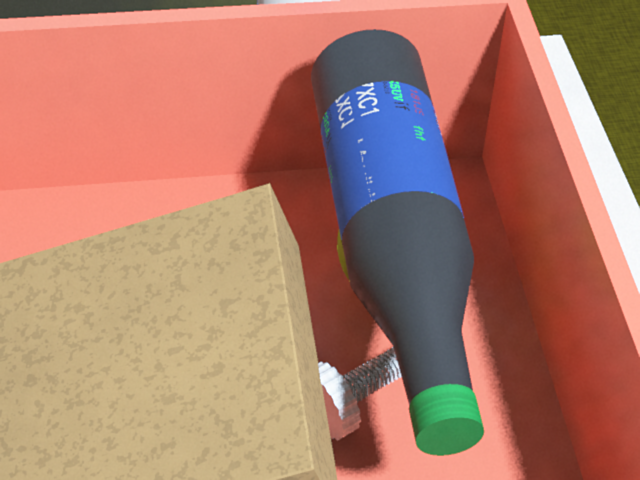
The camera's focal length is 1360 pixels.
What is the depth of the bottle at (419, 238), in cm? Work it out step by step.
True size ≈ 5.8 cm
Edge pixels: (345, 257), (465, 227)
Size in the image = √((465 − 345)² + (257 − 227)²) = 124 px
Distance from the camera = focal length × true size / size in the image = 1360 × 5.8 / 124 = 63.6 cm
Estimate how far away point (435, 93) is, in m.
0.795
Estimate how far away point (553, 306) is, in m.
0.709
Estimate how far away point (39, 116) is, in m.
0.767
